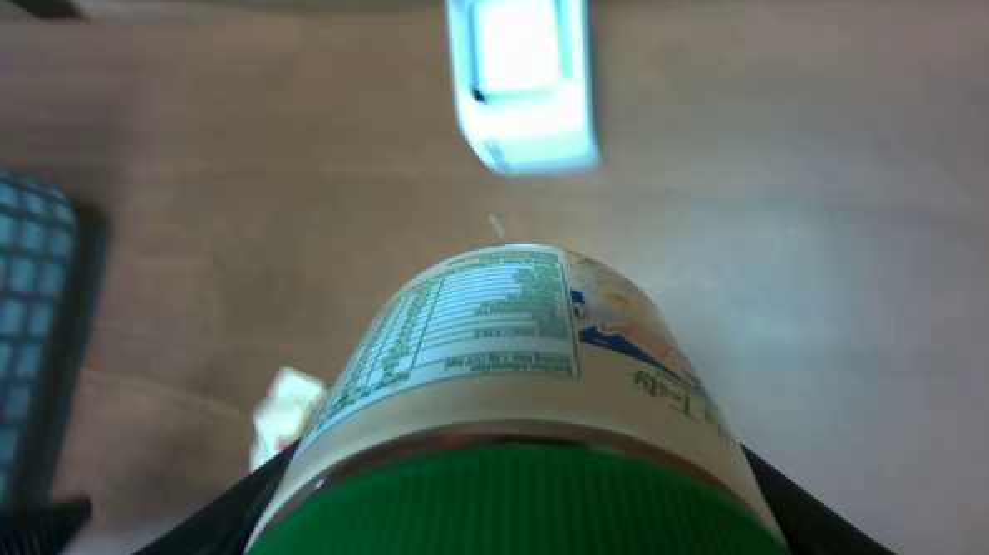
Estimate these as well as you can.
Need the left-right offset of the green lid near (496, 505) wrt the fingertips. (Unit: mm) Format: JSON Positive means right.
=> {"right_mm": -3}
